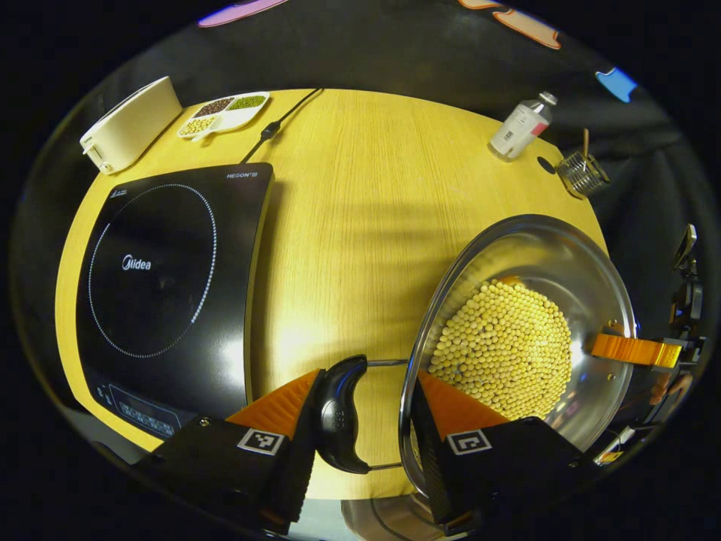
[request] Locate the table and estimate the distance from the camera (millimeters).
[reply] (352, 225), 250 mm
